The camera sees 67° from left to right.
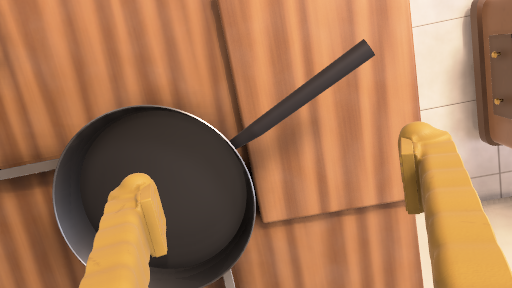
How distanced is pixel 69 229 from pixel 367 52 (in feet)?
1.427

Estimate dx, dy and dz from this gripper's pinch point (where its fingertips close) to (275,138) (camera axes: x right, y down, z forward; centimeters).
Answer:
(1.4, -2.9, 30.0)

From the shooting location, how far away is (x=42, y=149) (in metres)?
0.562

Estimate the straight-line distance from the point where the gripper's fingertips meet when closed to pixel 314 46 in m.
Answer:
0.314

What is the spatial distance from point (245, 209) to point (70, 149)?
239 millimetres

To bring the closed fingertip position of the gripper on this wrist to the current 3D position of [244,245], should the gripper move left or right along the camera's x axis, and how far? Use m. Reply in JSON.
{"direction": "left", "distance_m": 0.028}

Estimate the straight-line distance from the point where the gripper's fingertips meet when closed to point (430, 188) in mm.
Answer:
99

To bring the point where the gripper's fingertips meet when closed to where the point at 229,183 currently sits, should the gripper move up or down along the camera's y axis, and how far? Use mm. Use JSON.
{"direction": "down", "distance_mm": 33}

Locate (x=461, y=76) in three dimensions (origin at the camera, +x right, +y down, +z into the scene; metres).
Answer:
(0.740, -0.243, 1.395)

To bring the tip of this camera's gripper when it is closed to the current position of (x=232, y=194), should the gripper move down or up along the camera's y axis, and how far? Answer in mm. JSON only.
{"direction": "down", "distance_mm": 48}

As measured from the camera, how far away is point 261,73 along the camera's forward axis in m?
0.512

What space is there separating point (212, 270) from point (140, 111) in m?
0.235

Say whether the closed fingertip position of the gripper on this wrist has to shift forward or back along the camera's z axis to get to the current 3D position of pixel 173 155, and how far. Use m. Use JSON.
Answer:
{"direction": "forward", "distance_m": 0.289}

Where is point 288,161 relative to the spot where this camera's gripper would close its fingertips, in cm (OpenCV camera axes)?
(3.3, 0.3, 30.7)

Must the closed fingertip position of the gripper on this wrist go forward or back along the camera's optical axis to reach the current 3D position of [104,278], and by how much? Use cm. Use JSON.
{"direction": "back", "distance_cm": 10.3}

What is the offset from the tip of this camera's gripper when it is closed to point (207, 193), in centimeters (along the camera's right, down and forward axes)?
(-8.0, 4.7, 30.1)

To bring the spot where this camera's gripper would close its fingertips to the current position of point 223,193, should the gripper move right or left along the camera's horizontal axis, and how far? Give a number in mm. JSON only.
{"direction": "left", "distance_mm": 57}

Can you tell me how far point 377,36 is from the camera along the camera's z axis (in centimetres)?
49.7

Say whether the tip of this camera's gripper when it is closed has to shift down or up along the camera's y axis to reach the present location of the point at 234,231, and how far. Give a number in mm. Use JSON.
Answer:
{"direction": "down", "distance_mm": 102}

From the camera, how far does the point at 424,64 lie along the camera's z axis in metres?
1.389
